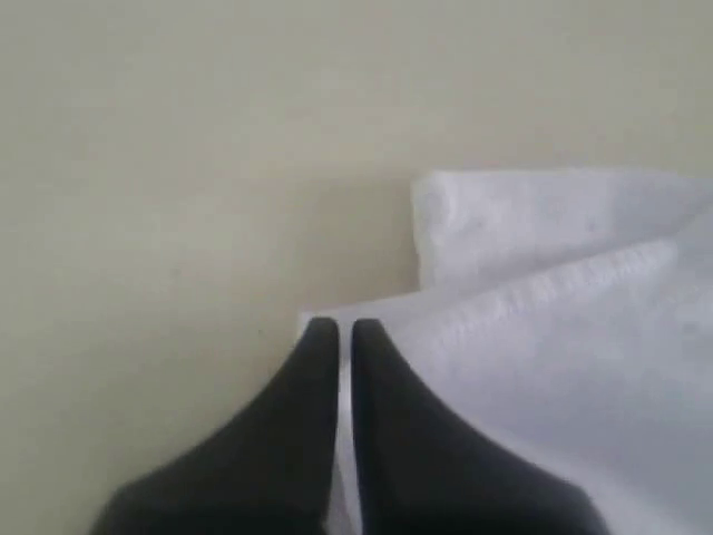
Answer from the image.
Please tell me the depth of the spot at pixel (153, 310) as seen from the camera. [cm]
The camera is 16.9 centimetres from the spot at pixel (153, 310).
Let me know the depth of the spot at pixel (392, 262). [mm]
Its depth is about 180 millimetres.
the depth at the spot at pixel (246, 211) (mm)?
180 millimetres or so.
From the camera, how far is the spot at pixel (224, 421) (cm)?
Looks like 16.0 centimetres.
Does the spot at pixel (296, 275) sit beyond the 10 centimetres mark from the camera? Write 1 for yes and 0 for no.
1
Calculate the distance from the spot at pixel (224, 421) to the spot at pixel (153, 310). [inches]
That's roughly 1.6 inches.
